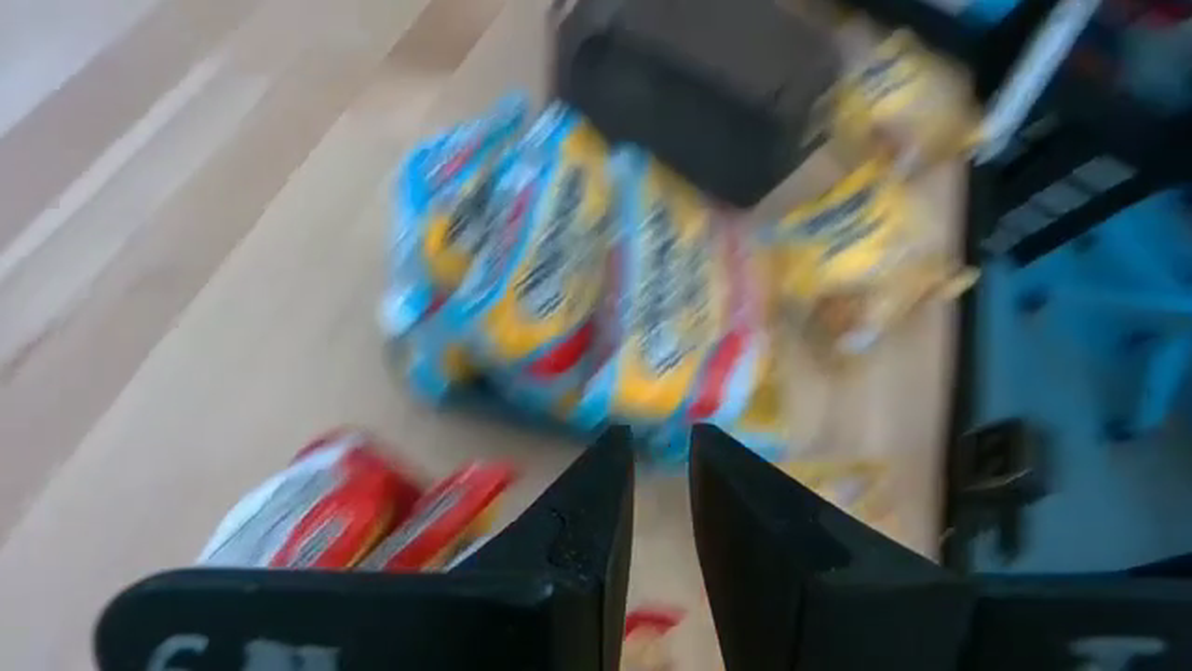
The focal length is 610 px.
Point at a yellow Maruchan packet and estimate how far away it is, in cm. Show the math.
Position in the image: (904, 122)
Opposite edges: (856, 67), (937, 161)
Size in the image = √((937 - 856)² + (161 - 67)²) = 124 px
Actual size ≈ 10.8 cm
Depth = focal length · actual size / size in the image = 610 · 10.8 / 124 = 53.1 cm
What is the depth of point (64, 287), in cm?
31.6
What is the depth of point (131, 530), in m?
0.282
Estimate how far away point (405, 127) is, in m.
0.413
